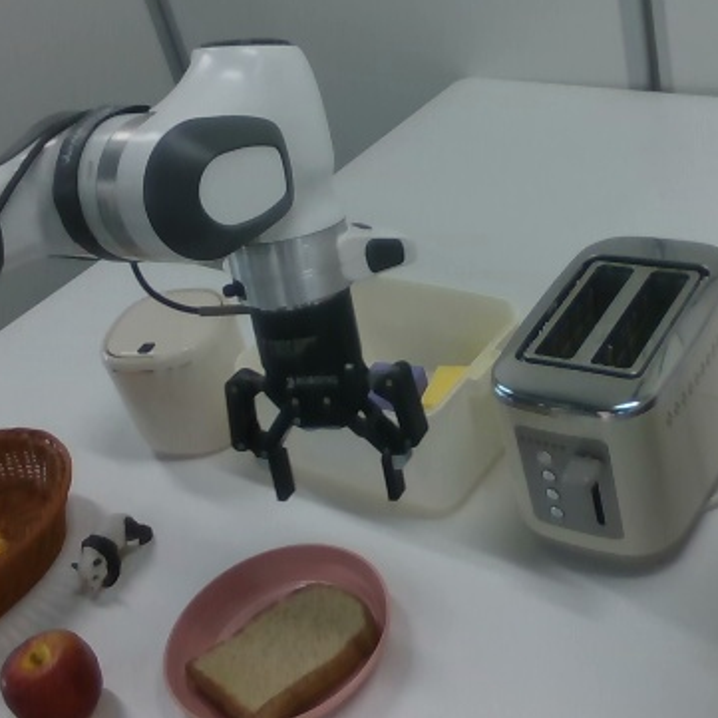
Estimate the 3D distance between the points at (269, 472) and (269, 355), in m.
0.116
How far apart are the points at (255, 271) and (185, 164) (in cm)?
12.2
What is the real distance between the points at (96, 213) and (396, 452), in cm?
28.1
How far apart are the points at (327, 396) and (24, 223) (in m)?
0.241
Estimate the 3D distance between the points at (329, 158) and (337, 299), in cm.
10.3
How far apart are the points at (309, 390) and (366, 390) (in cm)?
4.4
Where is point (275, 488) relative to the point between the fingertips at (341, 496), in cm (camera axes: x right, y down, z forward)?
-5.0, -0.6, 0.2
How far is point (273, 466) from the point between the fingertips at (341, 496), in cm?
5.6
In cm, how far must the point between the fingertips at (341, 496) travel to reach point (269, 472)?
5.8
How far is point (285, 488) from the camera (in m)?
0.930
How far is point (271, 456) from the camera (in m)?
0.917
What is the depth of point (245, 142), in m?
0.745
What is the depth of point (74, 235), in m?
0.783
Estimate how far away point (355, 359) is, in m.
0.868
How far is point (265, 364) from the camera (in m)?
0.865
